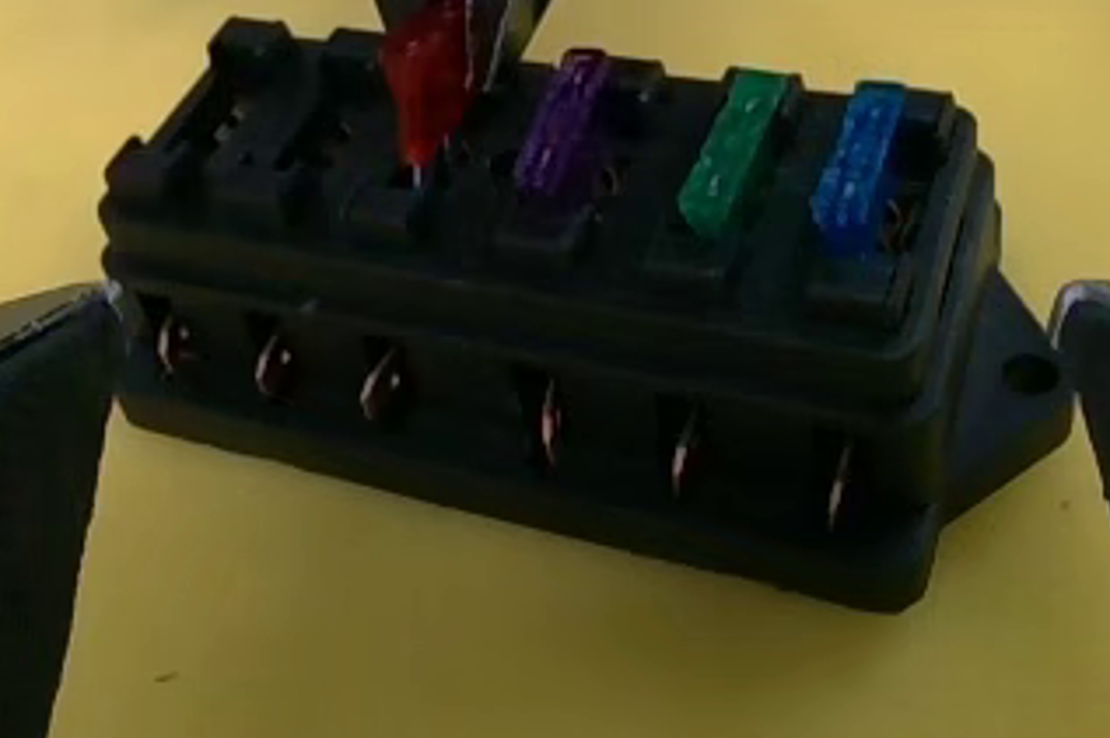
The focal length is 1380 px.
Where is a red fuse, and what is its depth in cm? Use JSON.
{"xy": [428, 50], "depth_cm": 14.6}
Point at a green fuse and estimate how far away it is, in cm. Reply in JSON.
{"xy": [730, 169], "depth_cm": 13.5}
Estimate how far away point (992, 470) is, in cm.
13.7
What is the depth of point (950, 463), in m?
0.136
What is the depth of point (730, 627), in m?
0.137
